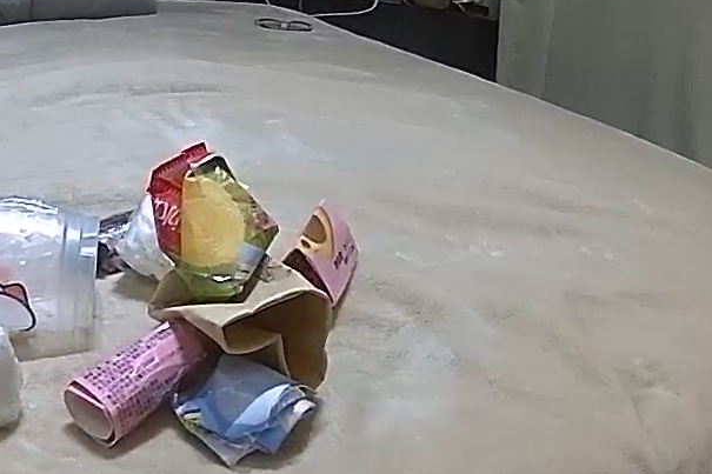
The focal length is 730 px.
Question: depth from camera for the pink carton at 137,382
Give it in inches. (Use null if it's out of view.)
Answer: 12.2 inches.

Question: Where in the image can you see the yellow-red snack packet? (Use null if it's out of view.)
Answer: 211,233

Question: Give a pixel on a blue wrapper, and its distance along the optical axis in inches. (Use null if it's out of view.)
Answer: 246,412, 12.2 inches

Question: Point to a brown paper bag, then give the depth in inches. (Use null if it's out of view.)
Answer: 264,321, 12.4 inches

